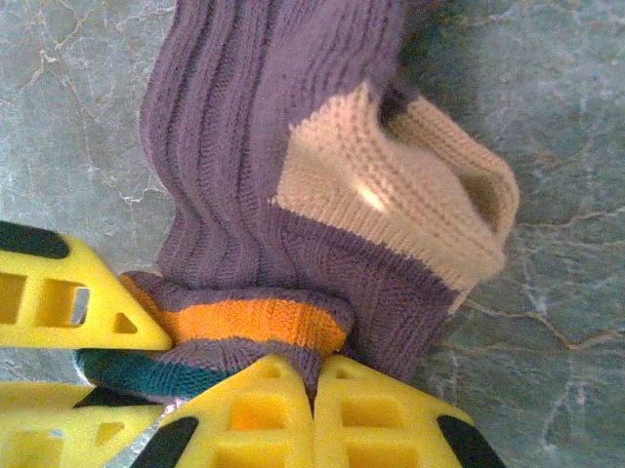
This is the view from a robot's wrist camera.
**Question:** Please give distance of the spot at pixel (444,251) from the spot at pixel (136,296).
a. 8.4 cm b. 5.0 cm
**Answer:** a

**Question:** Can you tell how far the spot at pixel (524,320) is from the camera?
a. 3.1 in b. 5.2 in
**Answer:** a

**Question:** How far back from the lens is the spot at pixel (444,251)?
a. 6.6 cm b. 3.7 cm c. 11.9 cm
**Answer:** a

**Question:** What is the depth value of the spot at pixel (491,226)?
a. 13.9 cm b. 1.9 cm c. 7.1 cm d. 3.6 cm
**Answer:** c

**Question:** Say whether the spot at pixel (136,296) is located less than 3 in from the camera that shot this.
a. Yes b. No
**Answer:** b

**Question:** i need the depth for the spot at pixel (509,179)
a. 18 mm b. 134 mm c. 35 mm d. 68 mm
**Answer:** d

